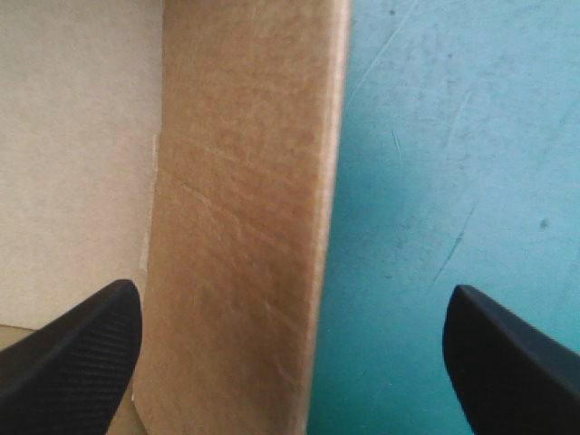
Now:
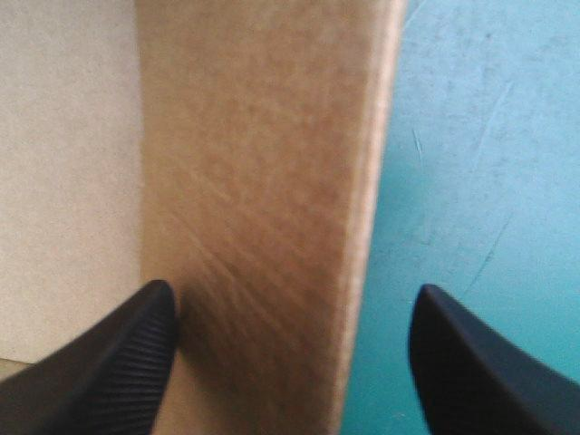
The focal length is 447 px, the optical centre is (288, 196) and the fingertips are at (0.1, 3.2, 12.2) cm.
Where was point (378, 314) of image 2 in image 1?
[366, 289]
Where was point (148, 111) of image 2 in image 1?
[168, 108]
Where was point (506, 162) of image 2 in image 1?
[469, 157]
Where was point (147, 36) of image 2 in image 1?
[173, 51]
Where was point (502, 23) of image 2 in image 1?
[460, 46]
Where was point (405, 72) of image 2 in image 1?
[385, 84]
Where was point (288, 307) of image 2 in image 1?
[281, 223]
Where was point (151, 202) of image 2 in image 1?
[165, 181]
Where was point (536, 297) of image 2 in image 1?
[501, 273]
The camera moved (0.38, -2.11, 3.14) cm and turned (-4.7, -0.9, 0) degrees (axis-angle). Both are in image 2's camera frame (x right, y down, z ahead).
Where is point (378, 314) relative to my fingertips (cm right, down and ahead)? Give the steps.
In image 1: (366, 289)
Lens distortion: small
With the camera's turn undone = (366, 289) rotated by (4.7, 0.9, 0) degrees = (372, 252)
Disparity in y = 252 − 314 = -62 px
Pixels from centre = 252 − 196 = 56 px
Depth = (focal length × move down − pixels from centre × move ahead) / disparity = (447 × (-2.11) − 56 × 3.14) / (-62) = (-943.17 − 175.84) / (-62) = -1119.01 / (-62) = 18.0 cm
Right of the camera = (x − centre x) × depth / focal length = (378 − 288) × 18.0 / 447 = 3.6 cm
Down from the camera = (y − centre y) × depth / focal length = (314 − 196) × 18.0 / 447 = 4.8 cm
From the fingertips = (right, down, depth) − fingertips = (3.6, 4.8, 18.0) − (0.1, 3.2, 12.2) = (3.5, 1.6, 5.8) cm
Between the fingers? no
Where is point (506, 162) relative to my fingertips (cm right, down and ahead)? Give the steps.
In image 1: (469, 157)
Lens distortion: small
With the camera's turn undone = (469, 157) rotated by (4.7, 0.9, 0) degrees = (479, 119)
Disparity in y = 119 − 162 = -43 px
Pixels from centre = 119 − 196 = -77 px
Depth = (focal length × move down − pixels from centre × move ahead) / disparity = (447 × (-2.11) − (-77) × 3.14) / (-43) = (-943.17 − (-241.78)) / (-43) = -701.39 / (-43) = 16.3 cm
Right of the camera = (x − centre x) × depth / focal length = (506 − 288) × 16.3 / 447 = 7.9 cm
Down from the camera = (y − centre y) × depth / focal length = (162 − 196) × 16.3 / 447 = -1.2 cm
From the fingertips = (right, down, depth) − fingertips = (7.9, -1.2, 16.3) − (0.1, 3.2, 12.2) = (7.8, -4.4, 4.1) cm
Between the fingers? no
